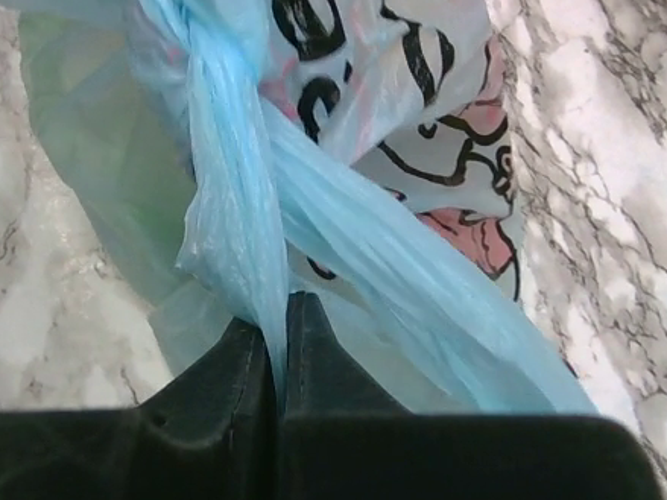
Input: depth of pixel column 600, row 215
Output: about 0.331 meters
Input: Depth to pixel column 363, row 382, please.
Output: about 0.090 meters
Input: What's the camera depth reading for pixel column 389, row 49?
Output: about 0.153 meters
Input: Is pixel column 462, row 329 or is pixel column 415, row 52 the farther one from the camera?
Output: pixel column 415, row 52
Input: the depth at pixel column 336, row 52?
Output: about 0.142 meters
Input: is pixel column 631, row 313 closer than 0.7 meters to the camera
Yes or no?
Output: yes
